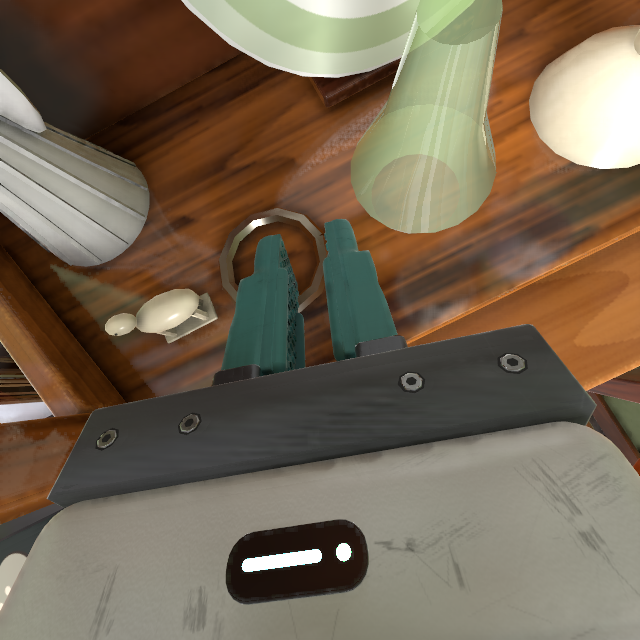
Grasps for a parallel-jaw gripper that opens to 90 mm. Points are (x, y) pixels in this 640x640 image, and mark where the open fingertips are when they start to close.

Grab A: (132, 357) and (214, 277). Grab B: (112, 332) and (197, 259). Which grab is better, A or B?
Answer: A

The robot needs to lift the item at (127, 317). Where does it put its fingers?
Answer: [[162, 290], [188, 350]]

